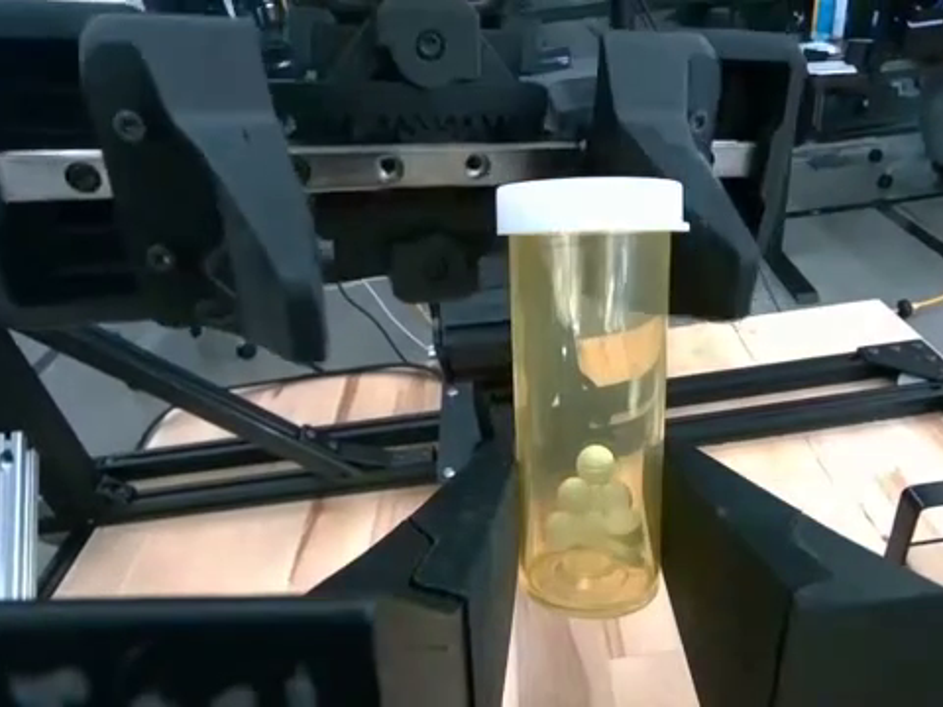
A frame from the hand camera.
**Question:** how long is the white cap seen at (586, 205) actually, not in the image
[cm] Digits only.
**Answer:** 2.7

**Question:** Checking: how far is the white cap seen at (586, 205) from my camera right now (cm)? Digits only.
**Answer:** 9.0

